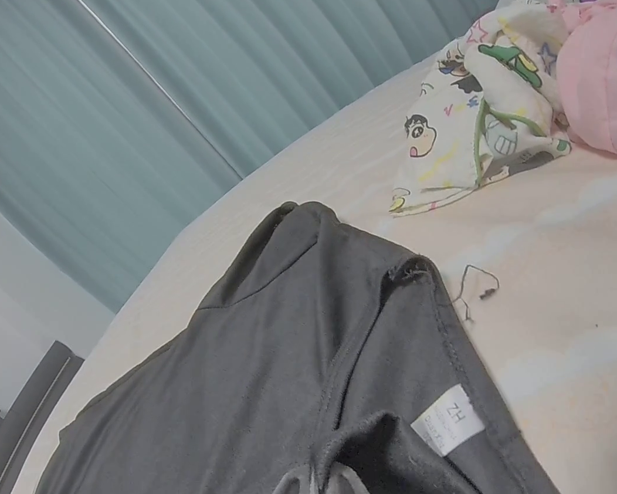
- What's the depth of pixel [471, 302] in this frame? No need to be exact. Write numbers in words.
- five inches
- More than 10 inches between the camera and pixel [221, 266]?
- yes
- Find out if pixel [358, 104] is farther than 90 inches from the camera
- no
- What distance is there between pixel [237, 323] and pixel [471, 302]? No need to be exact. Write numbers in words.
- seven inches
- How far off is pixel [393, 358] from whoever took this picture? No need to be exact. Write numbers in words.
- five inches
